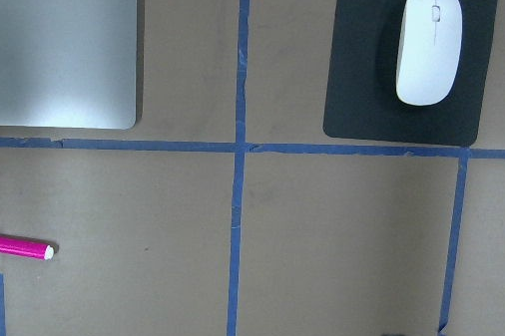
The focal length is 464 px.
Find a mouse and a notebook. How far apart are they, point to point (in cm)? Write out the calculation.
Mouse: pixel (426, 45), depth ≈ 44.7 cm
Notebook: pixel (10, 41), depth ≈ 43.8 cm
Offset in the image plane ≈ 39.7 cm
Depth offset = 44.7 - 43.8 = 0.9 cm
Straight-line distance = √(offset in the image plane² + depth offset²) = √(39.7² + 0.9²) = 39.7 cm
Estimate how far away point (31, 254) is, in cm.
47.2
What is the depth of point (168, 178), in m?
0.475
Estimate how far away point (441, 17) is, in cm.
44.5
